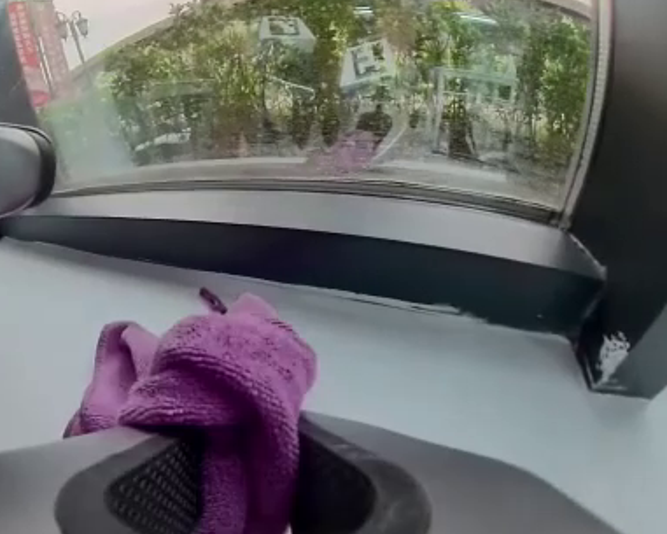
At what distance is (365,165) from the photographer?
22.2cm

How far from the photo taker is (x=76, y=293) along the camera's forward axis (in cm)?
17.6

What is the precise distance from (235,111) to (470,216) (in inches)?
8.26

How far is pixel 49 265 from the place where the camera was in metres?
0.209

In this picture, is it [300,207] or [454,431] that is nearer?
[454,431]

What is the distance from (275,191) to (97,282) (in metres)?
0.198

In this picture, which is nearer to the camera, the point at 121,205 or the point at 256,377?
the point at 256,377

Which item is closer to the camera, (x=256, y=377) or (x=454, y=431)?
(x=256, y=377)

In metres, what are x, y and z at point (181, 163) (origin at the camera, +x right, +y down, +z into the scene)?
(-0.157, -0.115, 0.242)

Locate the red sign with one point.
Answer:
(21,39)

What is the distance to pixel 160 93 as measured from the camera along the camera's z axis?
20.3 cm

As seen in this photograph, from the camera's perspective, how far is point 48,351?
0.124 meters

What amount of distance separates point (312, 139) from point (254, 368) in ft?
0.657

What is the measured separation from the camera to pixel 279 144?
0.223 metres

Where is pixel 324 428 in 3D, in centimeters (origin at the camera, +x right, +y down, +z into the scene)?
(-0.1, 5.2, 8.0)

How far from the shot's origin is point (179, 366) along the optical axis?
2.73 inches

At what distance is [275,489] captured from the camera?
70 millimetres

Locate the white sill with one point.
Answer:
(478, 380)
